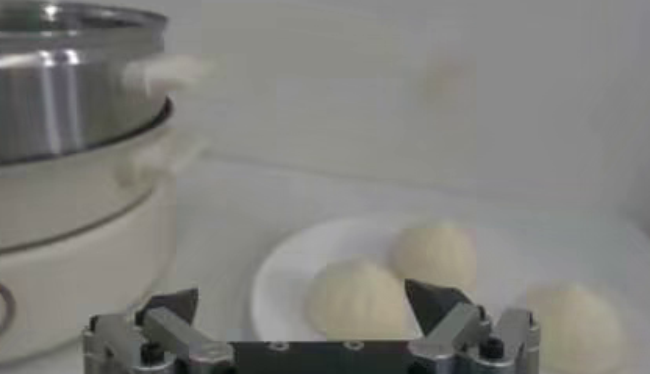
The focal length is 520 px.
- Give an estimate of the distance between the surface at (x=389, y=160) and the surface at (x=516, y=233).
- 17.7 centimeters
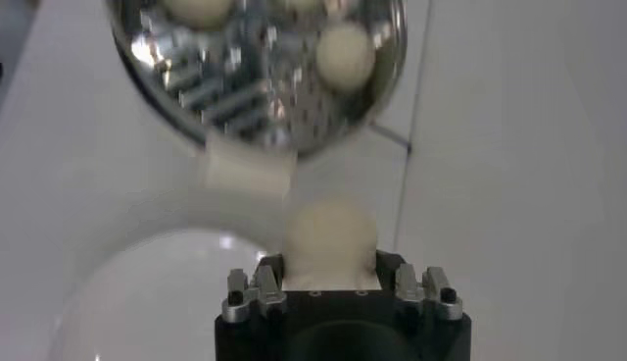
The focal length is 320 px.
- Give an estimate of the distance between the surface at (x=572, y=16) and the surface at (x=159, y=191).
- 70.1 centimeters
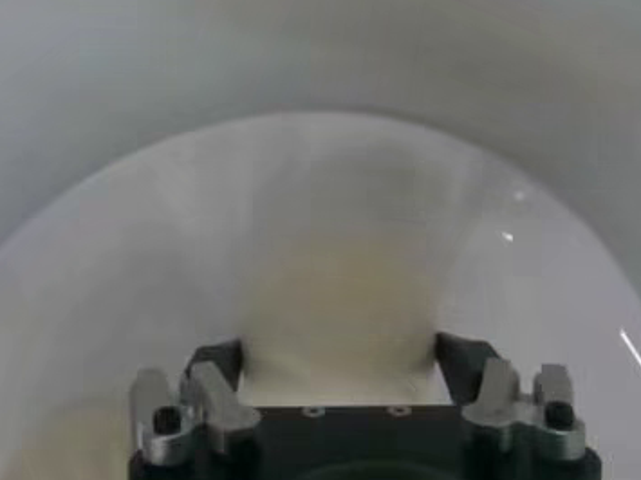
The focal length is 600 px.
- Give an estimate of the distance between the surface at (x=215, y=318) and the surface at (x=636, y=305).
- 17.0 centimeters
